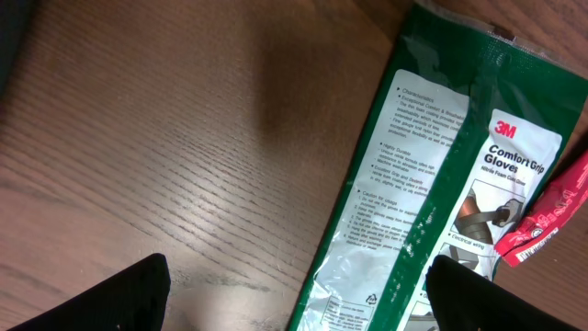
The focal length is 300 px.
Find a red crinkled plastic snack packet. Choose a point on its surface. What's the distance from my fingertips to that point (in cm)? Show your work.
Where the fingertips would meet: pixel (293, 271), depth ≈ 9.5 cm
Red crinkled plastic snack packet: pixel (560, 201), depth ≈ 20.2 cm
Ahead = object depth − fingertip depth = 20.2 − 9.5 = 10.7 cm
Right of the fingertips ≈ 18.2 cm
Down from the fingertips ≈ -0.9 cm
Straight-line distance = √(ahead² + right² + down²) = √(10.7² + 18.2² + (-0.9)²) = 21.1 cm
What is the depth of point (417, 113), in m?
0.185
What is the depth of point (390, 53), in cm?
18.8
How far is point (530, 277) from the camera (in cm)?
22.8
